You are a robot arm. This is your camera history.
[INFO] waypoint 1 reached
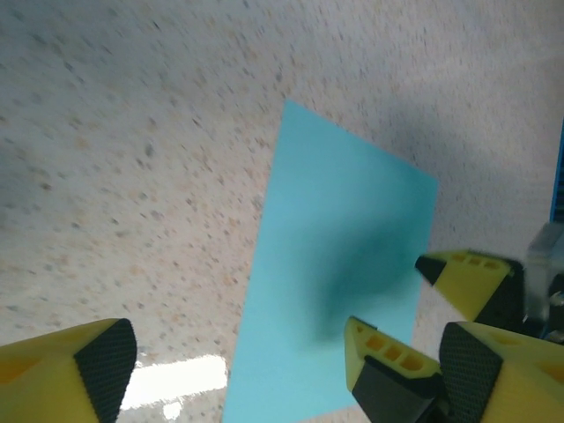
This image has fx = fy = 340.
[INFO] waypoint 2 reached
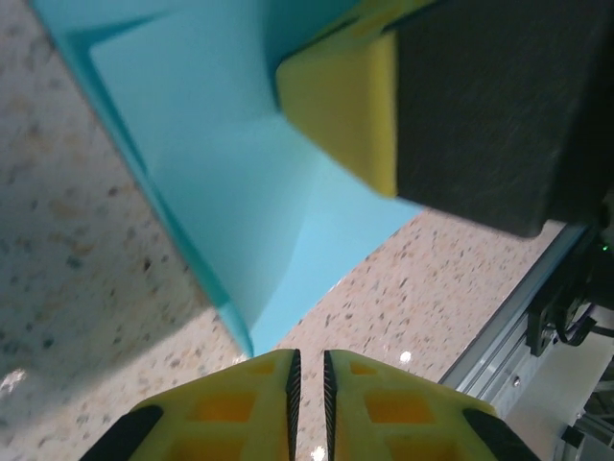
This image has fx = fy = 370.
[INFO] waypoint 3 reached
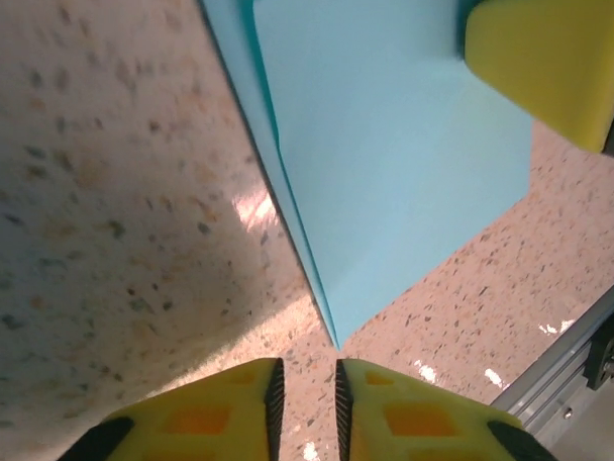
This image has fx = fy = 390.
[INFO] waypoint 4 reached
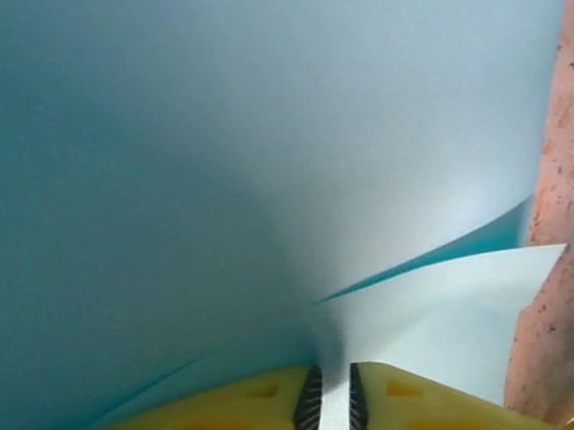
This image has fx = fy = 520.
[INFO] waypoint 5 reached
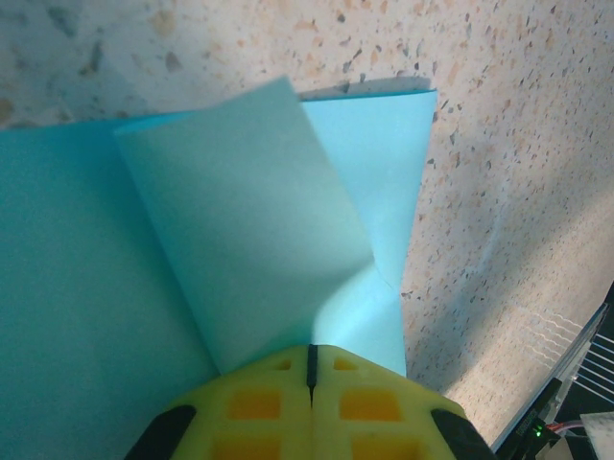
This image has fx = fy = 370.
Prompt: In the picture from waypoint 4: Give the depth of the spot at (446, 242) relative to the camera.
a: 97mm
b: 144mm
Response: a: 97mm

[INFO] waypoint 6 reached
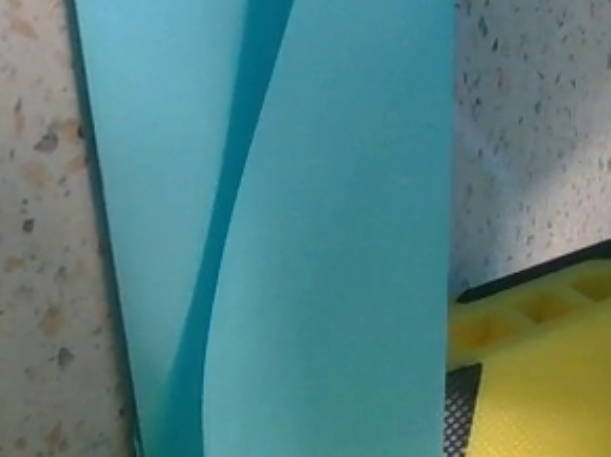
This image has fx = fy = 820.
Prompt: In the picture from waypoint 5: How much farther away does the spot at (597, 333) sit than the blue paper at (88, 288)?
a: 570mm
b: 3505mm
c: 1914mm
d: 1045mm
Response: a: 570mm

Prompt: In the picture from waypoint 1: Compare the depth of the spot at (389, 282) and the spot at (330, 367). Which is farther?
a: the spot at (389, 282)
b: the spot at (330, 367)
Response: a: the spot at (389, 282)

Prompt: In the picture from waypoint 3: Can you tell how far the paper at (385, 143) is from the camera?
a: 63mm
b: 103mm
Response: b: 103mm

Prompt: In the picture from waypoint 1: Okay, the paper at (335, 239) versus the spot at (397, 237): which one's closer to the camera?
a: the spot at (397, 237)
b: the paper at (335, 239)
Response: b: the paper at (335, 239)

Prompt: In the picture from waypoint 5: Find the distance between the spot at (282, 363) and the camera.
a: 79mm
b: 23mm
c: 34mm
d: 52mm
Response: a: 79mm

